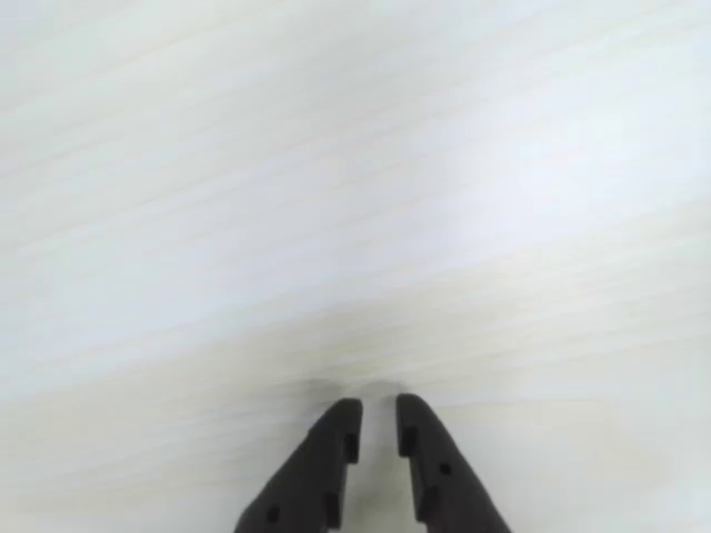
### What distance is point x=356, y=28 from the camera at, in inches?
4.7 inches.

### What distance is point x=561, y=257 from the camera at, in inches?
4.4 inches.

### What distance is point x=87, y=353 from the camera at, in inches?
5.3 inches.

